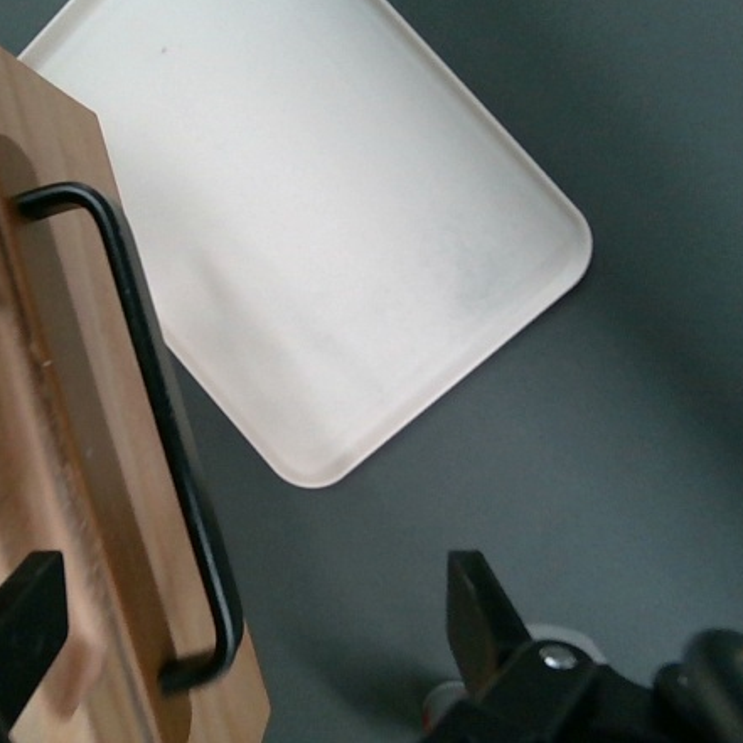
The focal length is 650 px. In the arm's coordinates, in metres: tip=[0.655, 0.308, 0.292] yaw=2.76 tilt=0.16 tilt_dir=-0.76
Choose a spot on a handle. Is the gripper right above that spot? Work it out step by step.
Handle: at (184, 674)
Going straight down, the gripper lands at: (346, 383)
Gap right in the image: about -0.032 m
Gap up in the image: about -0.056 m
Image right, in the arm's axes = (cos(yaw), sin(yaw)) = (cos(2.76), sin(2.76)) = (-0.928, 0.372)
Image up, in the arm's axes = (-sin(yaw), cos(yaw)) = (-0.372, -0.928)
Move = gap right * image right + gap up * image up = -0.032 * (-0.928, 0.372) + (-0.056) * (-0.372, -0.928) = (0.051, 0.040) m
Target = tip + move = (0.655, 0.308) + (0.051, 0.040) = (0.706, 0.348) m
Length of the move = sqrt(0.051^2 + 0.040^2) = 0.065 m
Lined up (within 0.02 m)? 0.065 >= 0.02, so no
